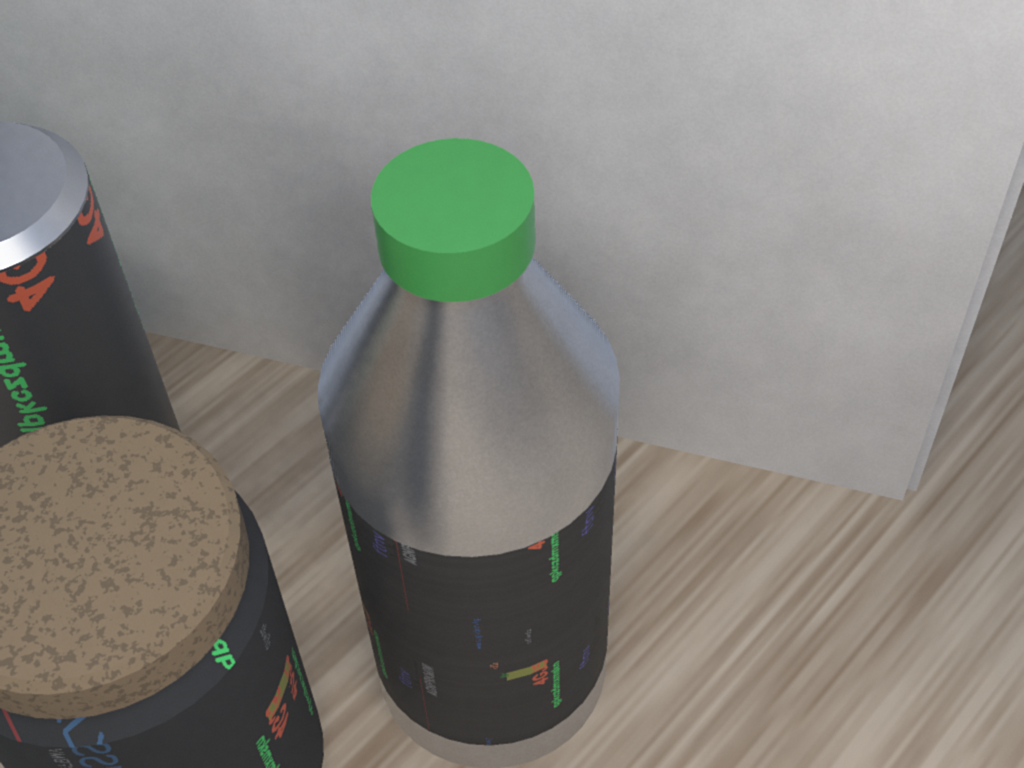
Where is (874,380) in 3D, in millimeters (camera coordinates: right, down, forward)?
(101, -1, 395)

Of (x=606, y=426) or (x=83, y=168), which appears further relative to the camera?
(x=83, y=168)

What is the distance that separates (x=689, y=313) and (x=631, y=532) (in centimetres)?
7.4

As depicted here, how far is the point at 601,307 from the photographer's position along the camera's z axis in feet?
1.328

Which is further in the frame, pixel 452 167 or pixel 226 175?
pixel 226 175

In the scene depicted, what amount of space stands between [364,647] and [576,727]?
0.066 m

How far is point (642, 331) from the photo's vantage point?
40.7cm

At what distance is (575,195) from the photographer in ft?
1.224

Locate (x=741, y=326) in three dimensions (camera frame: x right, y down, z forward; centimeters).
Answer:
(6.4, -1.6, 39.3)

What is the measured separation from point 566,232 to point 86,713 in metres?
0.179

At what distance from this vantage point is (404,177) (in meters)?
0.262

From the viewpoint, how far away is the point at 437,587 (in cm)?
30.9

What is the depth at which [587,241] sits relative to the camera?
38.5 cm

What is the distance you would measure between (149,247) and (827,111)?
0.729 feet

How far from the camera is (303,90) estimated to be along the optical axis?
0.373m

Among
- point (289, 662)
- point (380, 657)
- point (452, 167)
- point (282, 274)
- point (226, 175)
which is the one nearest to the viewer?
point (452, 167)

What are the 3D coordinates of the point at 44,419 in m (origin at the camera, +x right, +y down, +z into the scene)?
(-0.121, 0.009, 0.366)

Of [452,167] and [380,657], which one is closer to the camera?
[452,167]

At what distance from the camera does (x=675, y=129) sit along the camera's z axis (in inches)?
13.61

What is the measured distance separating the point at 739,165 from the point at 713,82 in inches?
1.01

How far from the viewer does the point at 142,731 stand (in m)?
0.288

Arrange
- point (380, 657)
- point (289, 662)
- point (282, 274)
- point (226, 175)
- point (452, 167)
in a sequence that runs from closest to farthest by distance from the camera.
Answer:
point (452, 167) → point (289, 662) → point (380, 657) → point (226, 175) → point (282, 274)

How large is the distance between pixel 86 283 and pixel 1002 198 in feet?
0.723
